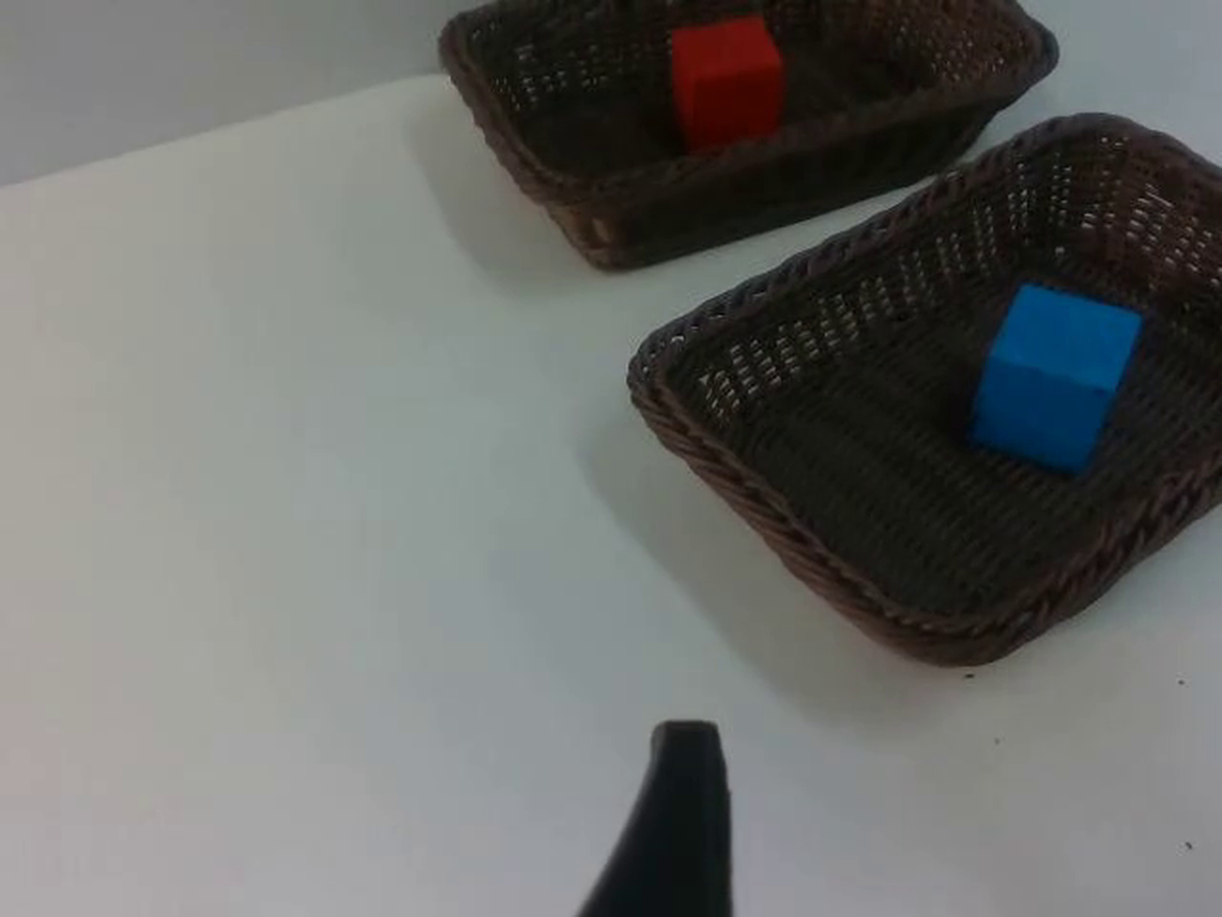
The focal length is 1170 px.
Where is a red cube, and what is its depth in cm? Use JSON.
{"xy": [728, 77], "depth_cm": 60.0}
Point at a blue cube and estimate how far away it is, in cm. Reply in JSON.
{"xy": [1062, 348], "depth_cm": 46.7}
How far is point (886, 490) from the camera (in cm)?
49.0
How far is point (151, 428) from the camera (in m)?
0.55
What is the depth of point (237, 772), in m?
0.43
